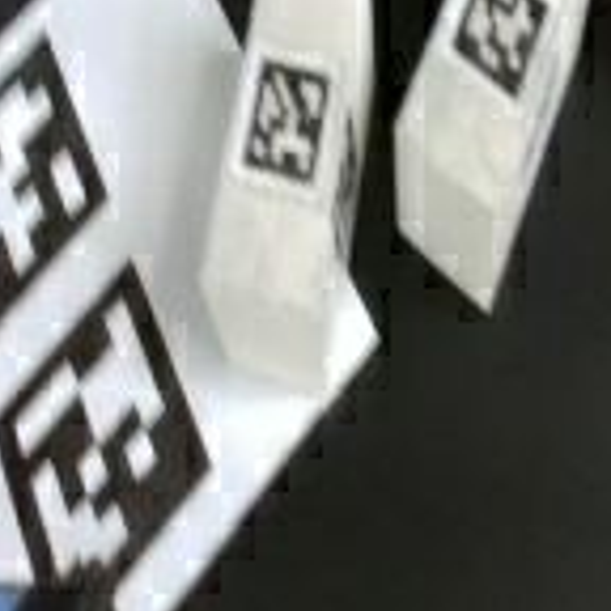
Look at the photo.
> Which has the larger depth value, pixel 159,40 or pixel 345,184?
I'd go with pixel 159,40.
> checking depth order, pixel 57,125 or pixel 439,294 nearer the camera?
Pretty sure it's pixel 439,294.
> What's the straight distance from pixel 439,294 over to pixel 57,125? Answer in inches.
Looks like 5.1 in.
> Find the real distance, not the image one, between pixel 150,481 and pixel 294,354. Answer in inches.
~1.8 in
